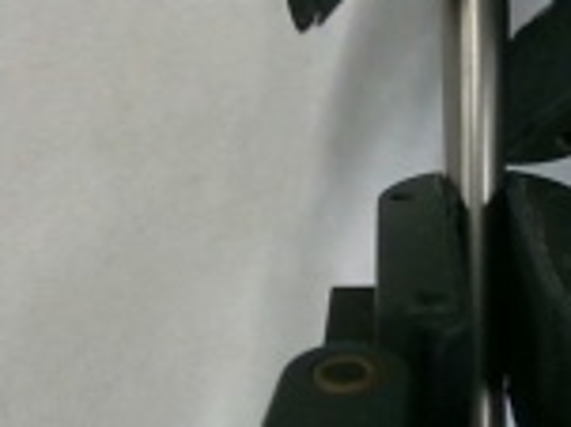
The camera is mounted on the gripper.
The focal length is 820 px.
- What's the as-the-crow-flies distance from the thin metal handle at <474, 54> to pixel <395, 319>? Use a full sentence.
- Taking depth into account, the thin metal handle at <474, 54> and pixel <395, 319> are 1.4 inches apart.
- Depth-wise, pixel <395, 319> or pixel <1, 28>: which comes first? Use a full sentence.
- Looking at pixel <395, 319> and pixel <1, 28>, what sits nearer the lens is pixel <395, 319>.
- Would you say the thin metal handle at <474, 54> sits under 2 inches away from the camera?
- No
